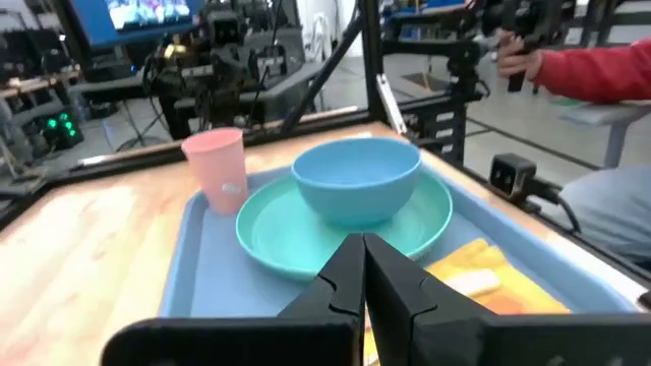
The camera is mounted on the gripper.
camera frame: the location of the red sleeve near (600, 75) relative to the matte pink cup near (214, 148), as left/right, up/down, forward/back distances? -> 726 millimetres right, 189 millimetres up, 275 millimetres forward
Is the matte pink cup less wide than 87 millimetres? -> Yes
